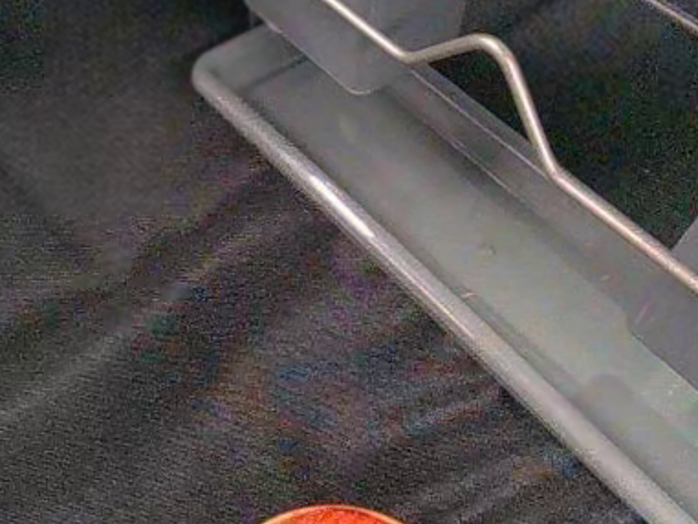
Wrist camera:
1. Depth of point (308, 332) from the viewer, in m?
0.221 m
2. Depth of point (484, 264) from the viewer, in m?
0.229 m
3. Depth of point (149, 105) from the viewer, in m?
0.270 m
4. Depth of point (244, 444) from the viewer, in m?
0.201 m
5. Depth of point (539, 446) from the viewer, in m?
0.206 m
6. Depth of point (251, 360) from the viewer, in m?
0.215 m
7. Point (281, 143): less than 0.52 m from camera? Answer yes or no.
yes
